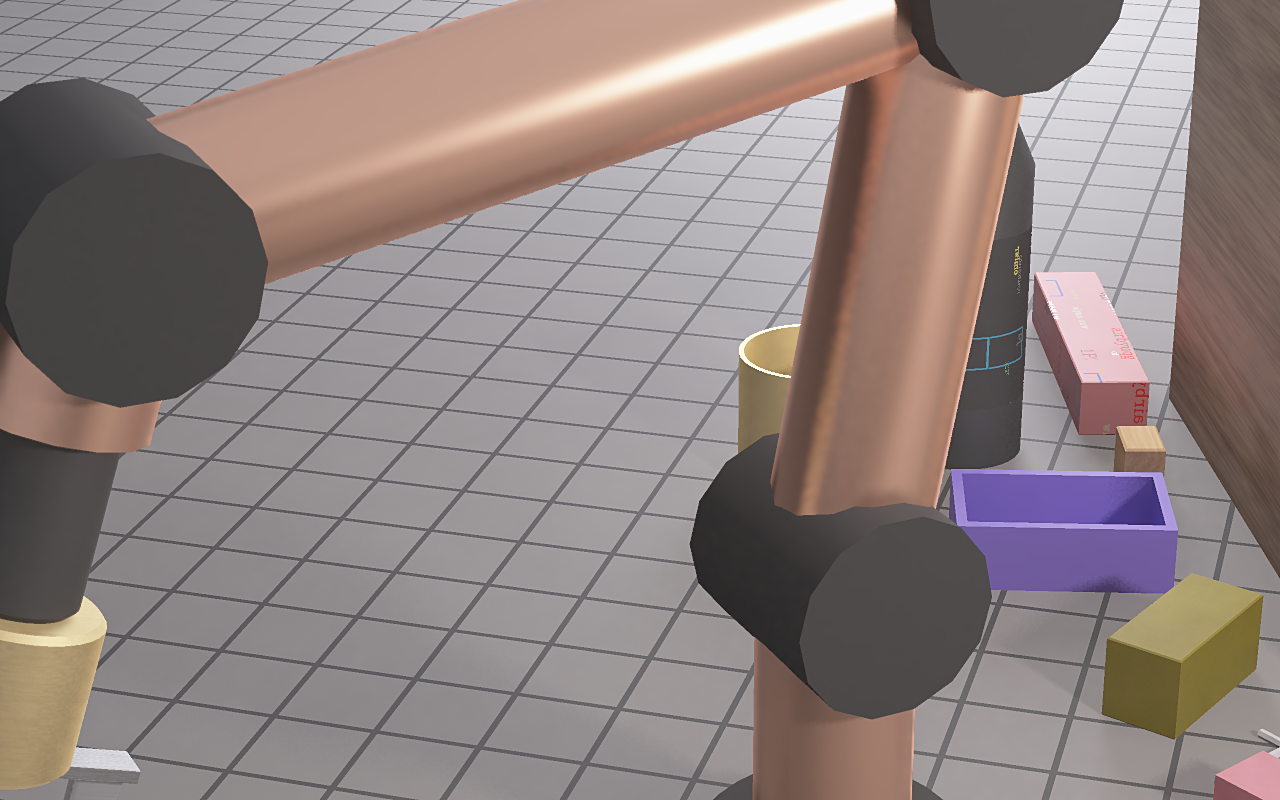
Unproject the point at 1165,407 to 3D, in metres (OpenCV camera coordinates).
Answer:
(0.341, 0.005, 1.732)

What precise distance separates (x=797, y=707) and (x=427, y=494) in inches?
20.16

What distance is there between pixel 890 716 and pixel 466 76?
35.7cm

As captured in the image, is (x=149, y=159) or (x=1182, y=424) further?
(x=1182, y=424)

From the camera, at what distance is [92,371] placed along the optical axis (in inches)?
36.73

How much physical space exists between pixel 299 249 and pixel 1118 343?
88.1 centimetres

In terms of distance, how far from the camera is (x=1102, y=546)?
1484 millimetres

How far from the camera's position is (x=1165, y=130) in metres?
2.269

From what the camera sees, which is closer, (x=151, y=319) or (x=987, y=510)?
(x=151, y=319)

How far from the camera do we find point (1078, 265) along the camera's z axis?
1973 mm

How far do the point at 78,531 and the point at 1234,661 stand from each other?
66.2cm

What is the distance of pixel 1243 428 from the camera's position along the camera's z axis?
5.161 ft

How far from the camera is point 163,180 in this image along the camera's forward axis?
91.9 centimetres

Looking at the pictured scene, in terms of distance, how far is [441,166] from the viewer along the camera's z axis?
3.200ft

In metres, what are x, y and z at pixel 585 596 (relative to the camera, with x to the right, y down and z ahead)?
(-0.031, 0.110, 1.496)

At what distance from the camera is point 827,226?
1100mm

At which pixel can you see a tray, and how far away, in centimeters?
[1069, 529], 148.2 centimeters

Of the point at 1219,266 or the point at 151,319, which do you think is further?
the point at 1219,266
